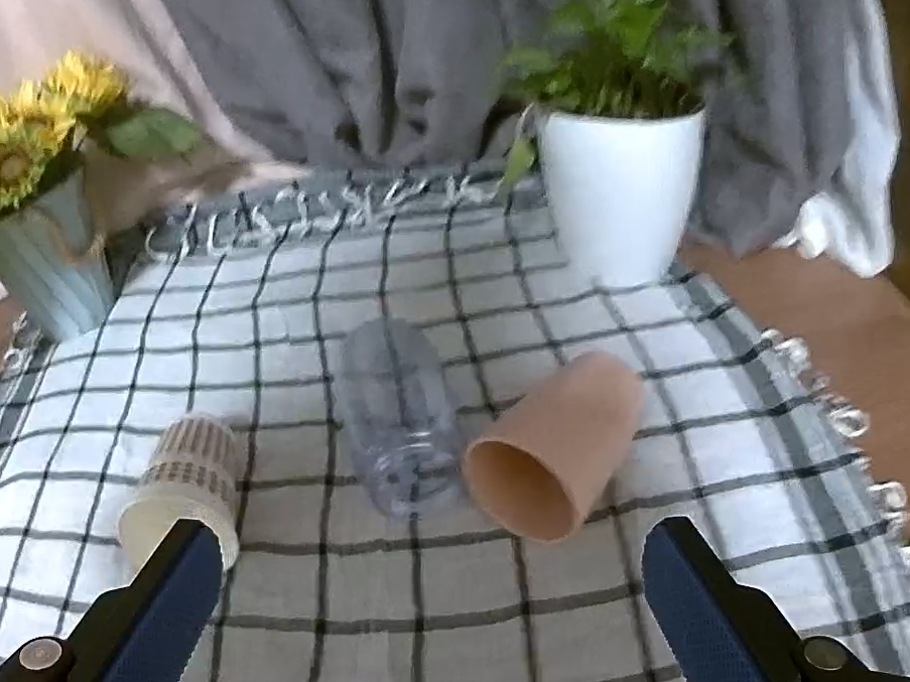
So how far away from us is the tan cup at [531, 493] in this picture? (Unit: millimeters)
Roughly 349 mm from the viewpoint.

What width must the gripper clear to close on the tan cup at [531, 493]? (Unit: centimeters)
6.6 cm

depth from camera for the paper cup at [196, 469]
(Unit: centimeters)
Around 34.2 cm.

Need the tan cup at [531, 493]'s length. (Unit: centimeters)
About 12.3 cm, I think.

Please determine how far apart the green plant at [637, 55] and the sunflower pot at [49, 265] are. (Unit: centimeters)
I'd say 54.6 cm.

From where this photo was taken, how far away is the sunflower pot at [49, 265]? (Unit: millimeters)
I'd say 517 mm.

